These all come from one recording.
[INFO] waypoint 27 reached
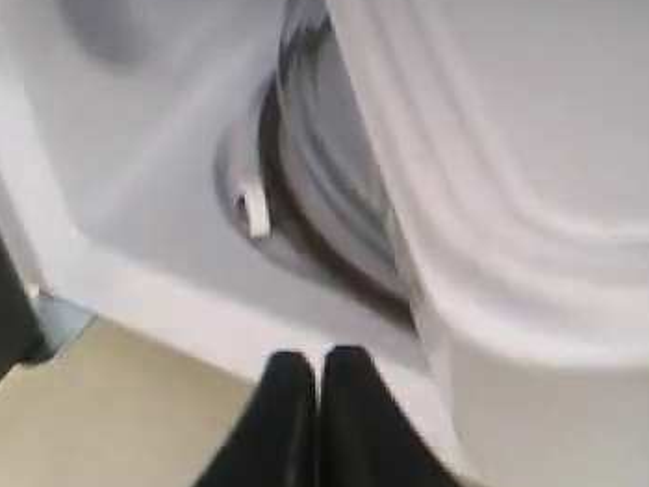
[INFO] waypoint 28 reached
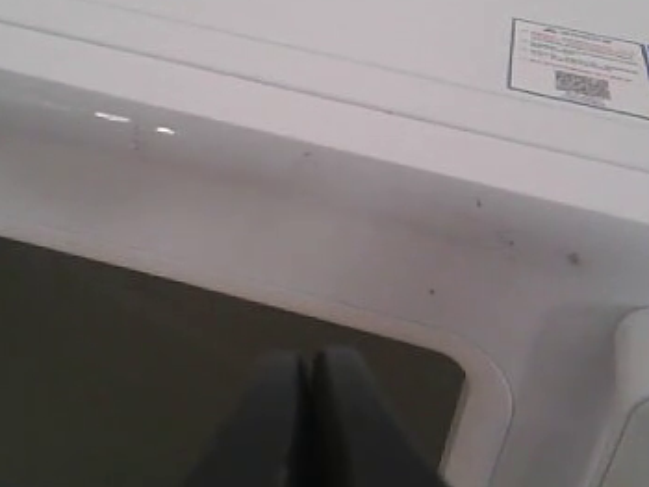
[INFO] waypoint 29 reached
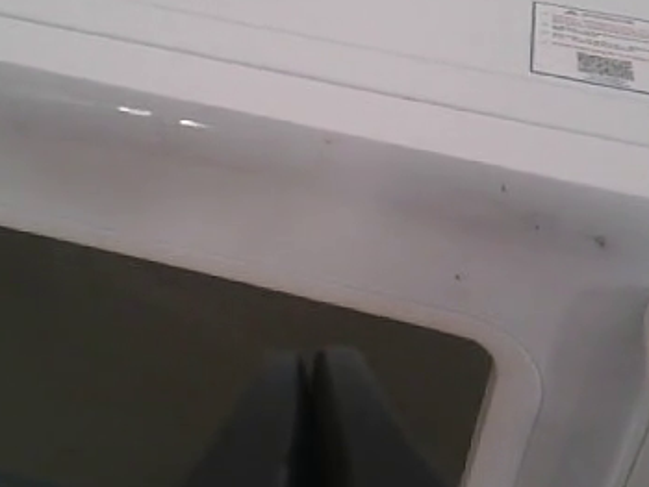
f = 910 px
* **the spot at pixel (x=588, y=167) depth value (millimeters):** 219
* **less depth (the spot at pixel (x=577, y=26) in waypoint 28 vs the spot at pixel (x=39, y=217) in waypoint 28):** spot at pixel (x=39, y=217) in waypoint 28
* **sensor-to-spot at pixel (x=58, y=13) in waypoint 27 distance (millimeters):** 202
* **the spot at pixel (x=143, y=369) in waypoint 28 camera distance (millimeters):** 283
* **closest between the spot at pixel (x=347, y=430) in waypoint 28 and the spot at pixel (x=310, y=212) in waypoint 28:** spot at pixel (x=347, y=430) in waypoint 28
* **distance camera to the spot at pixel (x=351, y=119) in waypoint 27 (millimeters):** 250
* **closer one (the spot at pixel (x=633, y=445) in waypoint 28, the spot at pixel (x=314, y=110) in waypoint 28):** spot at pixel (x=633, y=445) in waypoint 28
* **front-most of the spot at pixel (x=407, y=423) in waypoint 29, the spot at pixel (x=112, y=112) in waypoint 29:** spot at pixel (x=112, y=112) in waypoint 29
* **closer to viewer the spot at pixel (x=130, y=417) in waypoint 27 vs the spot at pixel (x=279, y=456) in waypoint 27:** spot at pixel (x=279, y=456) in waypoint 27
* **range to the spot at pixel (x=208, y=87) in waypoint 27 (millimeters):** 263
